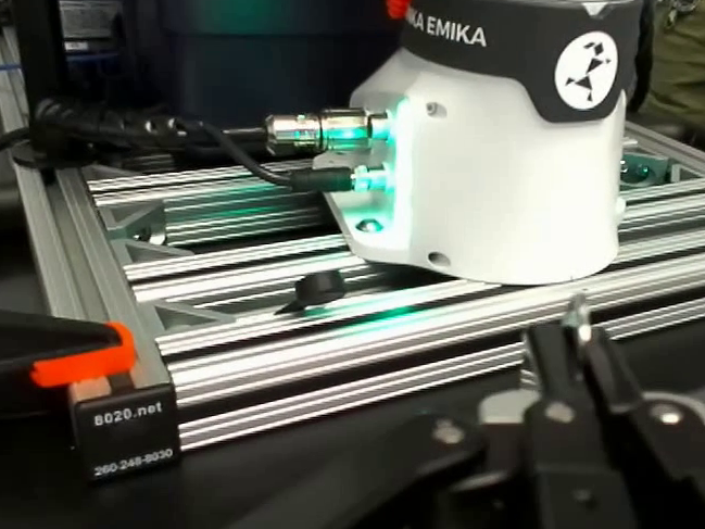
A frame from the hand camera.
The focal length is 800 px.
Q: Estimate the distance that separates the spot at pixel (406, 125) and the spot at pixel (512, 468). (Unit: centimeters)
A: 30.9 centimetres
Q: Which is farther out, the spot at pixel (43, 89) or the spot at pixel (655, 169)?
A: The spot at pixel (655, 169)
Q: Could you work out the distance between the spot at pixel (565, 237) and the spot at pixel (655, 169)? (Unit: centimeters)
A: 25.1 centimetres
Q: In this picture, how far from the camera is the spot at pixel (512, 468)? (Unit: centimeters)
A: 12.0 centimetres
Q: For this image, determine the depth of the spot at pixel (406, 125). (Unit: centimeters)
A: 41.1 centimetres
Q: Roughly how far is the spot at pixel (617, 163) from the spot at pixel (43, 89) in the actual scene? (Unit: centimeters)
A: 36.4 centimetres
Q: Need depth of the spot at pixel (565, 237) from the camera. (Unit: centimeters)
A: 41.0 centimetres
